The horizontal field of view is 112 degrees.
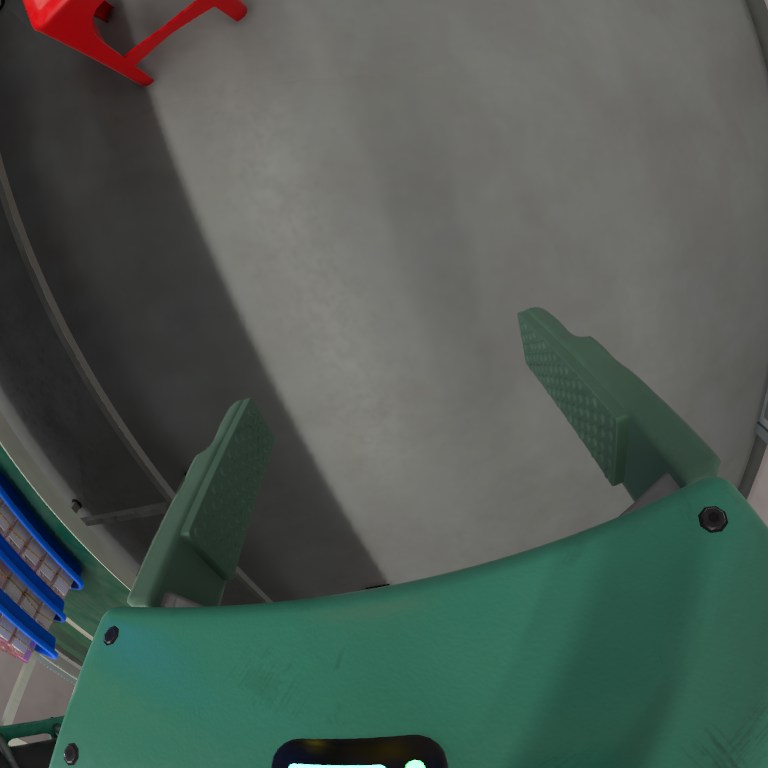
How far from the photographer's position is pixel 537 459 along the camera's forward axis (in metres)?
1.338

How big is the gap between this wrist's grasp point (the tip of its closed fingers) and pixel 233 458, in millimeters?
62

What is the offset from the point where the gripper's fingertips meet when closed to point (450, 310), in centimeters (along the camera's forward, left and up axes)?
(91.7, -18.3, 20.2)

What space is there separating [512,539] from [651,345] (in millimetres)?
987

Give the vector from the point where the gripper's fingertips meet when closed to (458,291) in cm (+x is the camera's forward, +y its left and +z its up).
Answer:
(89.1, -20.2, 25.1)

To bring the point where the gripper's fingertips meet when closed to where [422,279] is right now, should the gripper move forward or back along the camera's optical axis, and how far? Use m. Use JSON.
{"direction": "forward", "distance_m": 0.873}

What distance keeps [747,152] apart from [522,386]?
1233 mm

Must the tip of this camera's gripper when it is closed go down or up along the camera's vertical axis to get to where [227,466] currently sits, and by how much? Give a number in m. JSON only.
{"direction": "down", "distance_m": 0.028}

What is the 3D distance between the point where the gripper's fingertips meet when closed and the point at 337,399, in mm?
1056

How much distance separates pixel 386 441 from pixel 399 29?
1214mm

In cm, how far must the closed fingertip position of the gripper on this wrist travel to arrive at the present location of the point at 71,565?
65.6

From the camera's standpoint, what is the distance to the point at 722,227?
910 mm

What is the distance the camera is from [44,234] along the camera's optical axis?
869mm

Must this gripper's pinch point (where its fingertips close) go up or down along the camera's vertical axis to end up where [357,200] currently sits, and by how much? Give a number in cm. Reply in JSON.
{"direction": "up", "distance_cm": 46.1}

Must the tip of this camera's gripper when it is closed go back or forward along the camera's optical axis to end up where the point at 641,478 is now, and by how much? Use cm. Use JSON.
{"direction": "back", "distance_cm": 7.4}

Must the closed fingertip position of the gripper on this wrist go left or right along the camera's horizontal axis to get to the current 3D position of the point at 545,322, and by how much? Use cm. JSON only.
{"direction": "right", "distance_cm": 5.1}

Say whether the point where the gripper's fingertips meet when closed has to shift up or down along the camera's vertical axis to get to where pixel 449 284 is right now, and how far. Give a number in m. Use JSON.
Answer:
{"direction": "up", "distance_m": 0.267}

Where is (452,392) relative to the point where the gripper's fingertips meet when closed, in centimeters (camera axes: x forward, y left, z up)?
(104.4, -20.9, -2.7)

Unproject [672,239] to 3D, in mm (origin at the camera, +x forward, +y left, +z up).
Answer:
(946, -911, 456)

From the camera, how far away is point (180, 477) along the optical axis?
134.4cm
